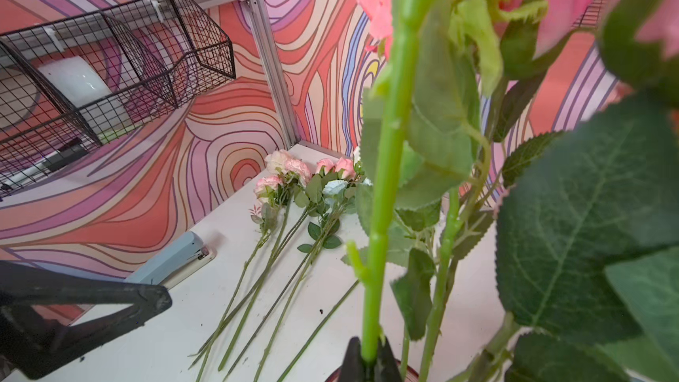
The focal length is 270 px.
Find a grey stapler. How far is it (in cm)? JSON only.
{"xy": [186, 255], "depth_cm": 50.9}
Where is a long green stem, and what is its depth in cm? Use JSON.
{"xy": [259, 283], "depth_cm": 50.5}
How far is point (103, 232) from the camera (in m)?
0.534
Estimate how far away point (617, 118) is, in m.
0.060
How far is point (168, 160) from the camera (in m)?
0.595
